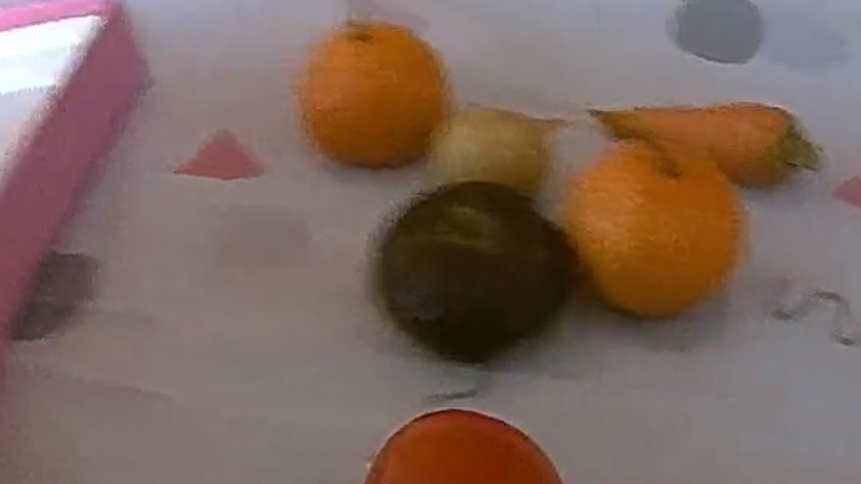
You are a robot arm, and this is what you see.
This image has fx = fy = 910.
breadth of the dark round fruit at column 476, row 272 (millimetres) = 41
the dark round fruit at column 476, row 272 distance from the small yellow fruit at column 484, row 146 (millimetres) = 43
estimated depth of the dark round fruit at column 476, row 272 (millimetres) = 187
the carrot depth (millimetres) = 215
